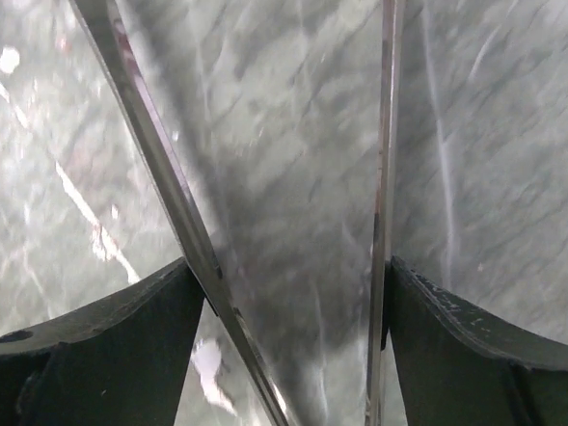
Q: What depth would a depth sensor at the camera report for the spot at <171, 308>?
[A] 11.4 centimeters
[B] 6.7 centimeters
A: [A] 11.4 centimeters
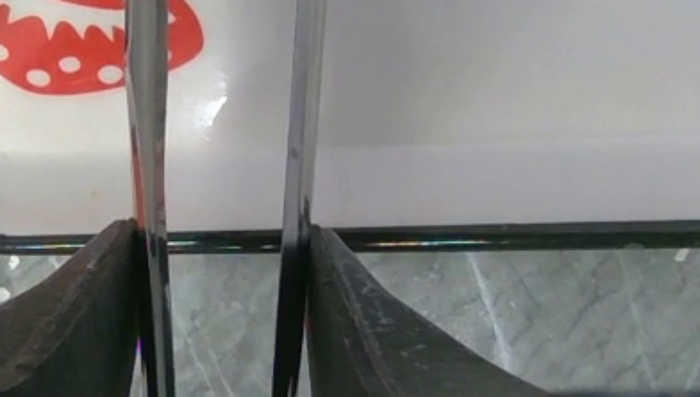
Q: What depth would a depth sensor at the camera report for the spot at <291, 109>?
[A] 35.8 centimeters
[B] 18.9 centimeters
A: [B] 18.9 centimeters
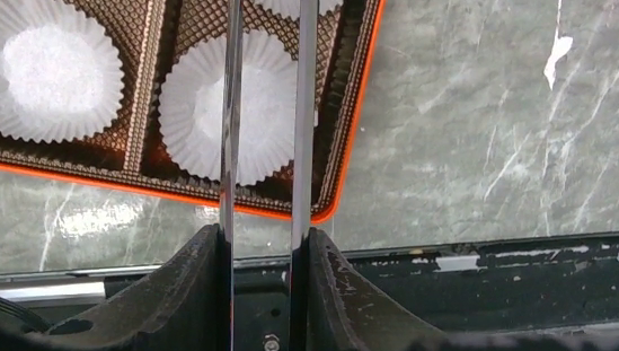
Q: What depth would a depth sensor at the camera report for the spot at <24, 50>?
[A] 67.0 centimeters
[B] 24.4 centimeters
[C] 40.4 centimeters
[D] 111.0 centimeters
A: [B] 24.4 centimeters
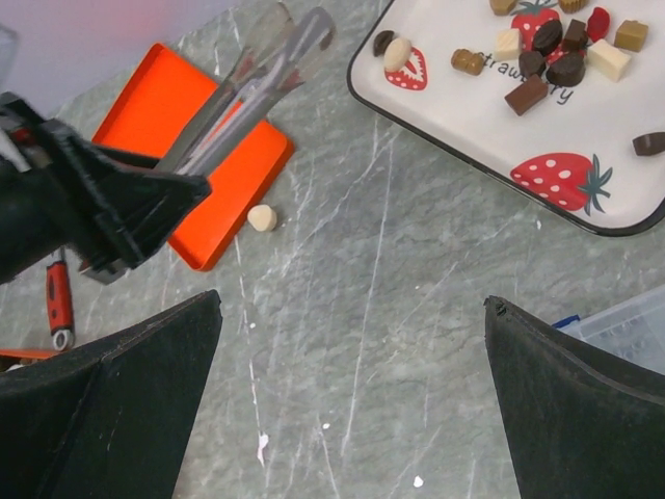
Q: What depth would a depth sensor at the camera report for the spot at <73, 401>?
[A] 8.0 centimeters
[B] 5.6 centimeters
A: [A] 8.0 centimeters
